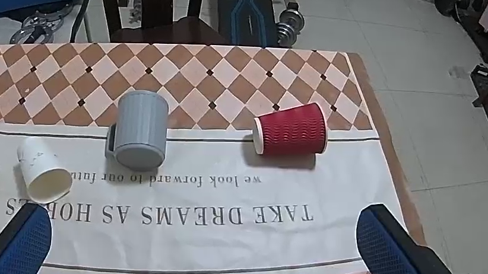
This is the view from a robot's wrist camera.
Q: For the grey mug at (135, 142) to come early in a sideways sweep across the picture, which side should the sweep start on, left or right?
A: left
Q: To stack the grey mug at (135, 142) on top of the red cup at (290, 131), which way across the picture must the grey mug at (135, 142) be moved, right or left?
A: right
